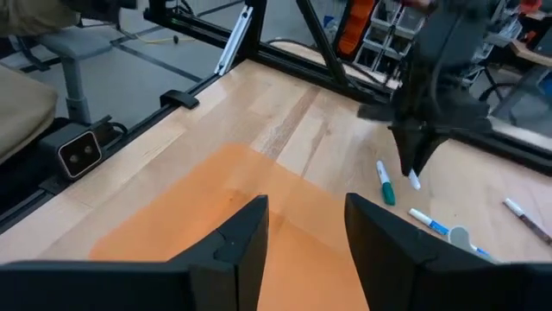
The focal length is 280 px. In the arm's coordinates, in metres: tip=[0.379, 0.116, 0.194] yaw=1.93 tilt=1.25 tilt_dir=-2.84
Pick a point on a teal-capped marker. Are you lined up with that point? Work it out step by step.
Teal-capped marker: at (388, 193)
Where the gripper would land if lowered vertically: below the image
Offset right in the image ≈ 0.183 m
Offset up in the image ≈ 0.204 m
Image right, in the arm's axes = (cos(yaw), sin(yaw)) = (cos(1.93), sin(1.93)) = (-0.352, 0.936)
Image up, in the arm's axes = (-sin(yaw), cos(yaw)) = (-0.936, -0.352)
Move = offset right × image right + offset up × image up = 0.183 × (-0.352, 0.936) + 0.204 × (-0.936, -0.352) = (-0.255, 0.099) m
Goal = tip + move = (0.379, 0.116) + (-0.255, 0.099) = (0.124, 0.215) m
Distance to move = √((-0.255)² + 0.099²) = 0.274 m
Lined up (within 0.02 m)? 0.274 ≥ 0.02, so no
